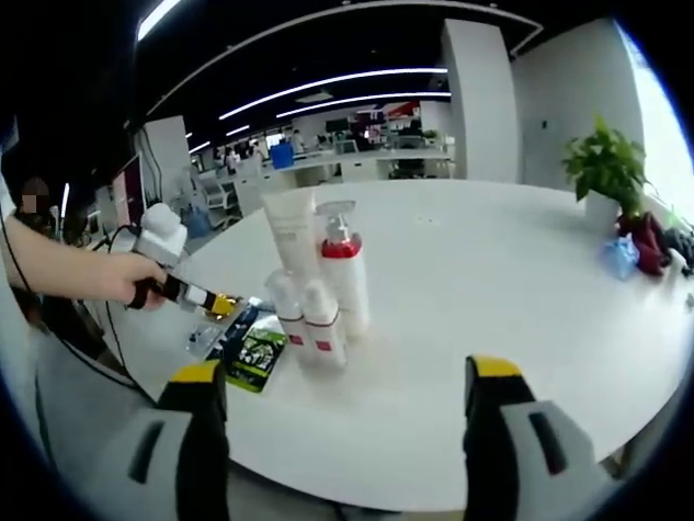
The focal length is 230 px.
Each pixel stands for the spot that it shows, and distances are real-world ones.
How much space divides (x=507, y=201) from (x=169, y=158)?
4933 mm

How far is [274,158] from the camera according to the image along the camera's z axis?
8.855 ft

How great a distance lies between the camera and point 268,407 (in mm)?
202

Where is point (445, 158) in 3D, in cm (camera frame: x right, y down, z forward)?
(106.8, -110.0, 214.4)

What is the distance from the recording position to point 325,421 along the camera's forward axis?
0.186 metres

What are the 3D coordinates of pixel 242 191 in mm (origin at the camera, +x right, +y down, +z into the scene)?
(-1402, -932, 2774)

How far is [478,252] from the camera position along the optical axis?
16.15 inches

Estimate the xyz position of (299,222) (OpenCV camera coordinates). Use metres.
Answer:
(-0.047, -0.038, 0.224)

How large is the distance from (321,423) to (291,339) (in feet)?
0.312

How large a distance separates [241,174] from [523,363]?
3.410 meters

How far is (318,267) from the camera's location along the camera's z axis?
0.242 meters

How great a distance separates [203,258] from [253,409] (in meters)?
0.534

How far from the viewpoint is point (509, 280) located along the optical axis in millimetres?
323

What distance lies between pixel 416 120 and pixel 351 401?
586.4 centimetres

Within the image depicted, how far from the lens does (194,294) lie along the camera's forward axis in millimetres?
261

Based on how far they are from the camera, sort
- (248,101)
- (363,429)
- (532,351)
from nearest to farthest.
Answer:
1. (363,429)
2. (532,351)
3. (248,101)

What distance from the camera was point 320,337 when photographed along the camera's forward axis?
0.209m

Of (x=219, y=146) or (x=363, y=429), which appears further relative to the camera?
(x=219, y=146)

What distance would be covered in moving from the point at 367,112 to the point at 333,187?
4.208m

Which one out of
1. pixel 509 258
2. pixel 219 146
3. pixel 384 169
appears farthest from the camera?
pixel 219 146

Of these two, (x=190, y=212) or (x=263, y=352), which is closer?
(x=263, y=352)

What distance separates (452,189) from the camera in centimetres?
86.3
